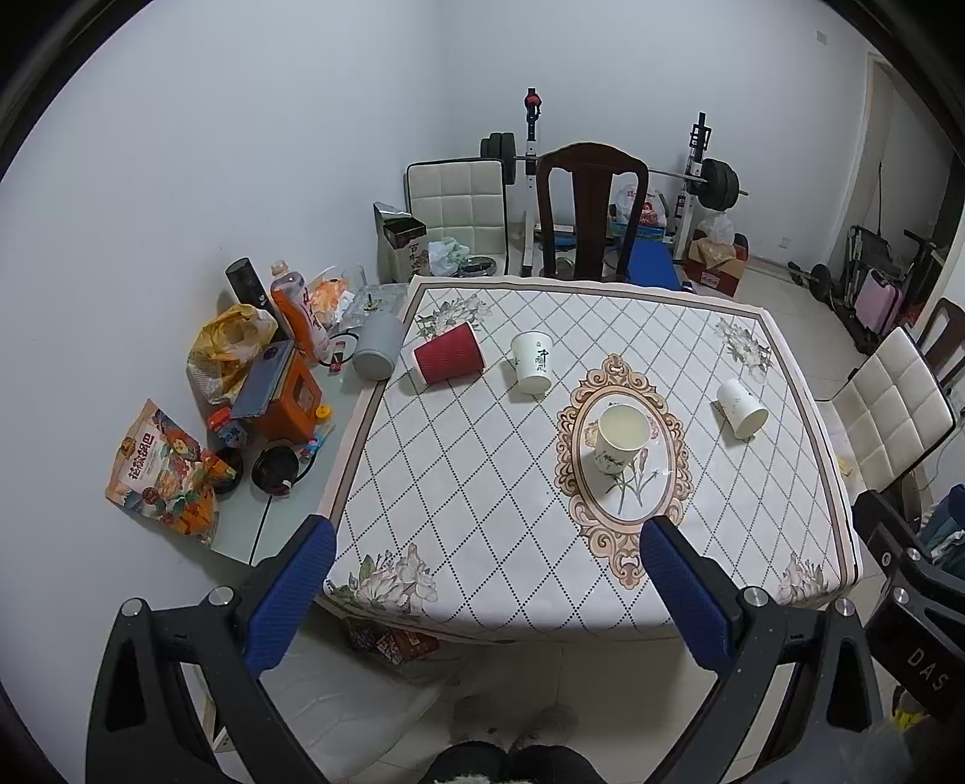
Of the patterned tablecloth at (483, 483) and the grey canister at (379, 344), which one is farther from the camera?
the grey canister
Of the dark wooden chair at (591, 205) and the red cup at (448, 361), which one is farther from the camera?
the dark wooden chair
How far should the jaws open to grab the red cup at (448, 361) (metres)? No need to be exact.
0.10 metres
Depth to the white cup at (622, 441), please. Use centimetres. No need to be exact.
44 centimetres
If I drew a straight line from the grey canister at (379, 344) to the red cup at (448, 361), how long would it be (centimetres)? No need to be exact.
13 centimetres
